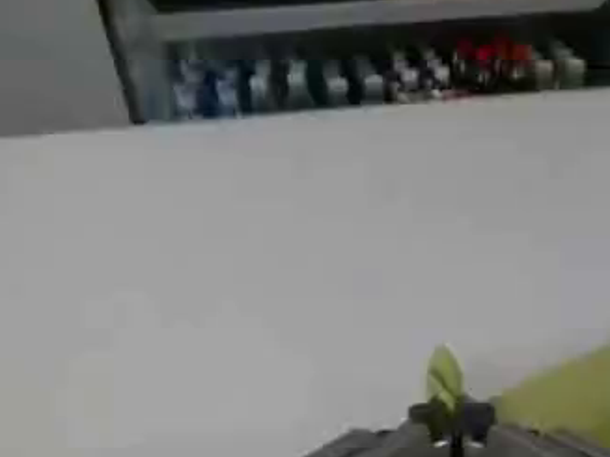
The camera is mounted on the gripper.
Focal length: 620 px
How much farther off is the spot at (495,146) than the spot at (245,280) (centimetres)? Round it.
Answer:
11 centimetres
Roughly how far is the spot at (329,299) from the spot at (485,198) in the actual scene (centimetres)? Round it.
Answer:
14 centimetres
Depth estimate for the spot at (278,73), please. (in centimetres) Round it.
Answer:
129 centimetres
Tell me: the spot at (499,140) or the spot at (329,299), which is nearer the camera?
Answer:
the spot at (329,299)
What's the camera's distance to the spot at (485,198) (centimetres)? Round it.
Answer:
39 centimetres
